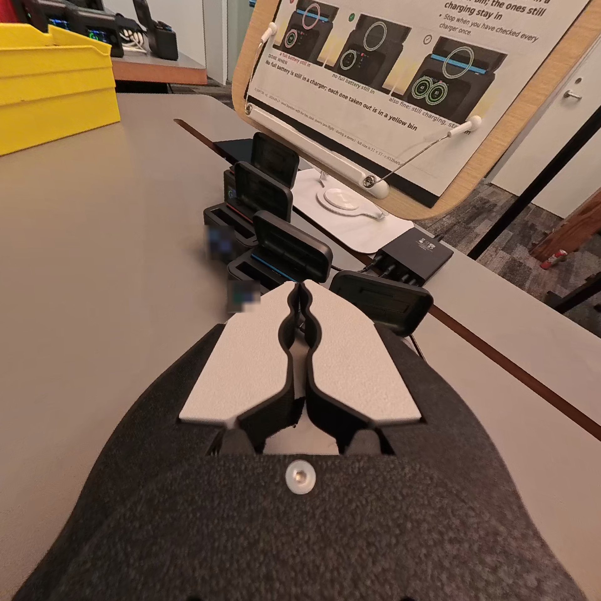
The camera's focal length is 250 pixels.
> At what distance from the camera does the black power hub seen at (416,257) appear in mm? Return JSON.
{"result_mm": 324}
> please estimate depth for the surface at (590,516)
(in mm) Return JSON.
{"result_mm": 191}
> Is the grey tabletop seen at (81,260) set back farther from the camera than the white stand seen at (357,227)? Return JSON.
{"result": false}
